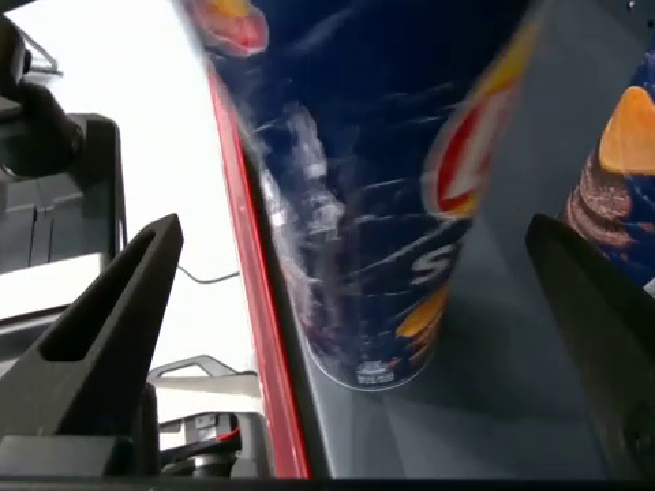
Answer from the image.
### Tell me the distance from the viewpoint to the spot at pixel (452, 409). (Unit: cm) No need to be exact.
21 cm

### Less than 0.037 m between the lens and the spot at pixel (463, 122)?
nope

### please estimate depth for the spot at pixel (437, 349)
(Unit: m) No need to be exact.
0.23 m

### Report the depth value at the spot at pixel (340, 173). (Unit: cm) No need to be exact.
9 cm

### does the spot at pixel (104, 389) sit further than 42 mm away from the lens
yep

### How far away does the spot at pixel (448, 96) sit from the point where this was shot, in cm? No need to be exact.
7 cm

